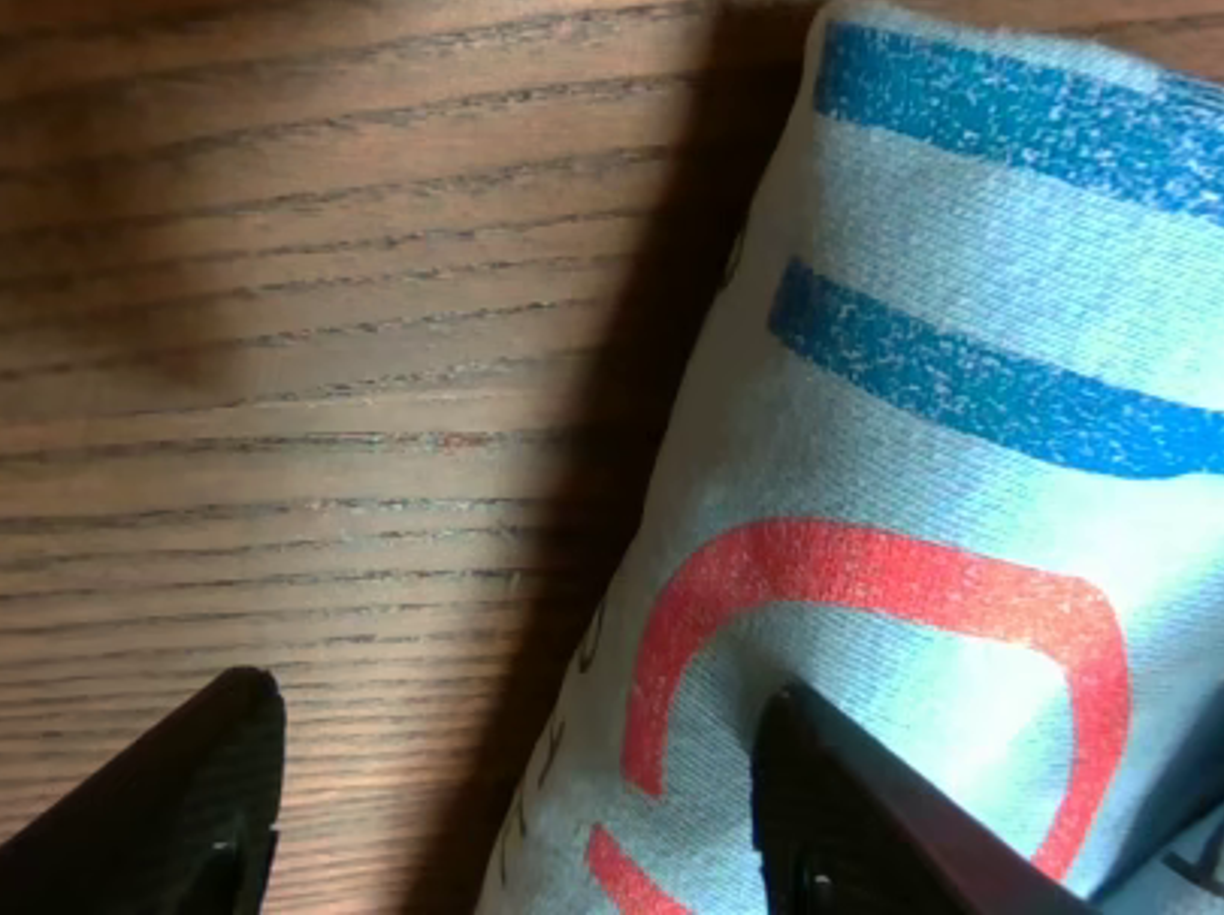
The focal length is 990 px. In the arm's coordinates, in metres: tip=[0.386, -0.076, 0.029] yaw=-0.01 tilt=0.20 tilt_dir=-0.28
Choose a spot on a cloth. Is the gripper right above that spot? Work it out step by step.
Cloth: pixel (1071, 487)
Going straight down, the gripper lands at: (464, 494)
Gap right in the image ≈ 0.047 m
Gap up in the image ≈ 0.027 m
Image right, in the arm's axes = (cos(yaw), sin(yaw)) = (cos(-0.01), sin(-0.01)) = (1.000, -0.010)
Image up, in the arm's axes = (-sin(yaw), cos(yaw)) = (0.010, 1.000)
Move = gap right × image right + gap up × image up = 0.047 × (1.000, -0.010) + 0.027 × (0.010, 1.000) = (0.047, 0.027) m
Goal = tip + move = (0.386, -0.076) + (0.047, 0.027) = (0.433, -0.049) m
Length of the move = √(0.047² + 0.027²) = 0.054 m
Lined up (within 0.02 m)? 0.054 ≥ 0.02, so no
